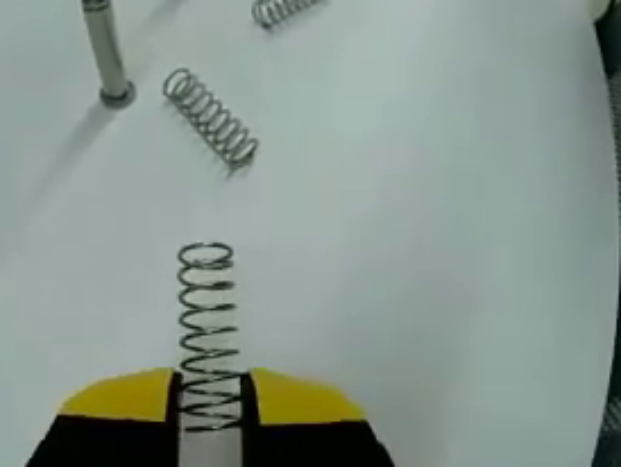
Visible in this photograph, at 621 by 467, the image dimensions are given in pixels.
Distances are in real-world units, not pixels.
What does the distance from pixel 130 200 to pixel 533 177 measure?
18.4 cm

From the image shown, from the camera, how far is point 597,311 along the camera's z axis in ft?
0.62

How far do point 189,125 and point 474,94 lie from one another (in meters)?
0.15

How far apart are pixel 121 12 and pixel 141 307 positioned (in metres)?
0.17

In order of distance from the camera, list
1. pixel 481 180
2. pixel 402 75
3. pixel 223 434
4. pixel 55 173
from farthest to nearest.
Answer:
pixel 402 75 > pixel 481 180 > pixel 55 173 > pixel 223 434

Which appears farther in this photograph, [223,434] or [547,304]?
[547,304]

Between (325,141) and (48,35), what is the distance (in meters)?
0.16

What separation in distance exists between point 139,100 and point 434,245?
0.14 metres

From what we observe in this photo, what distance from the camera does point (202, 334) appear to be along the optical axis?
16.1 centimetres

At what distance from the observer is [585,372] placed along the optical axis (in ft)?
0.57

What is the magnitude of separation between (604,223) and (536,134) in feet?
0.19

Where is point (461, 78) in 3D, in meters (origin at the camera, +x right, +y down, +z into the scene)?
(0.083, -0.079, 0.238)

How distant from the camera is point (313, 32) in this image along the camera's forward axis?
23.7 cm

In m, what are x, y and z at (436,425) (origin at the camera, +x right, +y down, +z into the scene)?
(0.047, 0.070, 0.160)

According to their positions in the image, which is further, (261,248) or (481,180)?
(481,180)

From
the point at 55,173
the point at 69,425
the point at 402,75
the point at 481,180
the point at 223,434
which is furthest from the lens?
the point at 402,75

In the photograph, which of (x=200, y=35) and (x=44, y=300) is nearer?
(x=44, y=300)

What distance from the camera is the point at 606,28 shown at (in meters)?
0.29

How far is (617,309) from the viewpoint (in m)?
0.19

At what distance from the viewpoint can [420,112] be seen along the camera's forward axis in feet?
0.73

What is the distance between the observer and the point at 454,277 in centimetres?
18.7

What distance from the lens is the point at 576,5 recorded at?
30.0cm

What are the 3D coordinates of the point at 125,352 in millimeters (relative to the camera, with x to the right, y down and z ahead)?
(-62, 43, 155)
